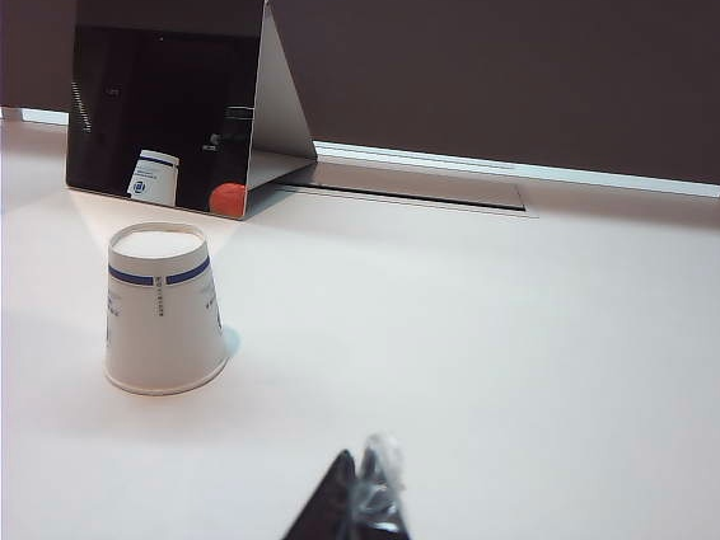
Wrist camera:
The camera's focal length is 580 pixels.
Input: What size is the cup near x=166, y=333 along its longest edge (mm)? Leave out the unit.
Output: 103
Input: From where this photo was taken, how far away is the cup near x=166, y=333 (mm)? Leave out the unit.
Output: 337
